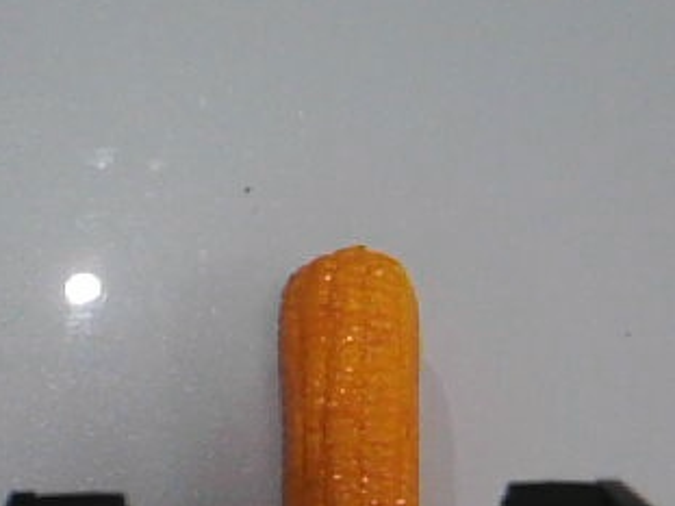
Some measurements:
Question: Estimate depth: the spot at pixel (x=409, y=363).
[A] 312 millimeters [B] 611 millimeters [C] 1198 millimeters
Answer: A

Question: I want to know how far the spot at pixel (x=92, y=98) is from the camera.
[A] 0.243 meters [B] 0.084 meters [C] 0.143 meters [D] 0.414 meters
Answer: D

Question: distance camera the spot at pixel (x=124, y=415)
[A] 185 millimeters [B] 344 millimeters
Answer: B

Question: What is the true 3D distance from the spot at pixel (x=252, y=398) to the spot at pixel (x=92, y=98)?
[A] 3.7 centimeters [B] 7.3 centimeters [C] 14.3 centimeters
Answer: C

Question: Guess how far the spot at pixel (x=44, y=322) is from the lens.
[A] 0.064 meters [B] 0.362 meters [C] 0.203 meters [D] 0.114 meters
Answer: B

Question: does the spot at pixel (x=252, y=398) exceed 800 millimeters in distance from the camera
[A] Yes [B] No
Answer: B

